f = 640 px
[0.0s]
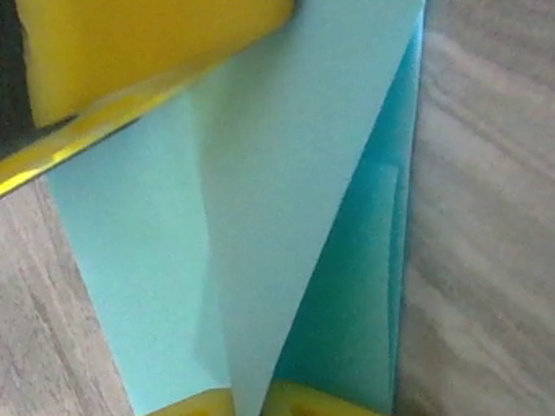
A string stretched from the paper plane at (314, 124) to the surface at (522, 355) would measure 0.038 m.
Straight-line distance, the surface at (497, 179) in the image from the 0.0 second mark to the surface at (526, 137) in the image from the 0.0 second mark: 0.006 m.
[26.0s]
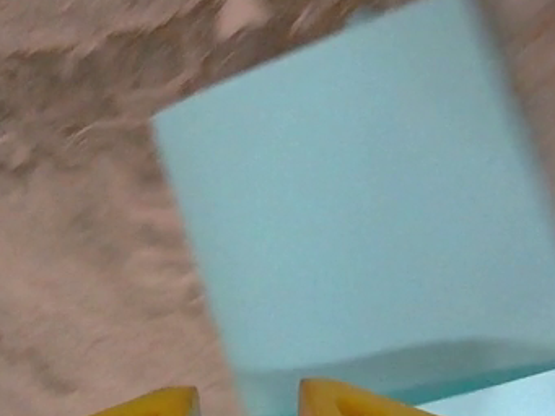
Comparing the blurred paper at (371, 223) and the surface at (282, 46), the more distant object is the surface at (282, 46).
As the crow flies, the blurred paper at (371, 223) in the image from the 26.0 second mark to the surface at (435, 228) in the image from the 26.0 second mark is 0.017 m.
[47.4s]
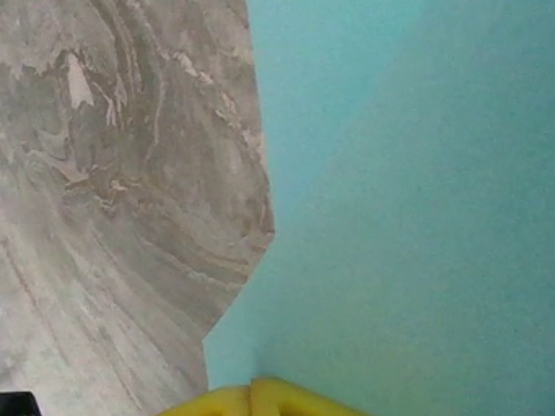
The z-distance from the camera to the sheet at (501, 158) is 0.070 m.
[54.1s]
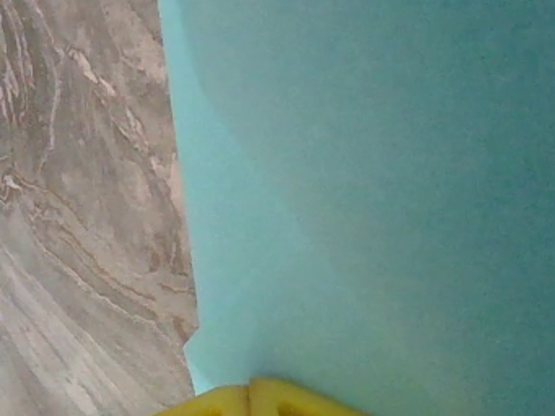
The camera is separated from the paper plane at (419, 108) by 0.061 m.
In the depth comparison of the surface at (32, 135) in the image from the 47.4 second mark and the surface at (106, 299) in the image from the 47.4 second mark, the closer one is the surface at (106, 299) in the image from the 47.4 second mark.
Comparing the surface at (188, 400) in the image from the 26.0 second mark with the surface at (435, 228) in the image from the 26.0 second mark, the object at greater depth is the surface at (435, 228) in the image from the 26.0 second mark.
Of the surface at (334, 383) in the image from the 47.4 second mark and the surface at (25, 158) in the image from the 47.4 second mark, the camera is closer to the surface at (334, 383) in the image from the 47.4 second mark.
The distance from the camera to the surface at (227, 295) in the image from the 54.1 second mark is 0.097 m.
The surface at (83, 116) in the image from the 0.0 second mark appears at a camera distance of 0.066 m.
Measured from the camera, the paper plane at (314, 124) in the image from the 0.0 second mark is 0.086 m away.
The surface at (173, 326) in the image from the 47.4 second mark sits 0.180 m from the camera.
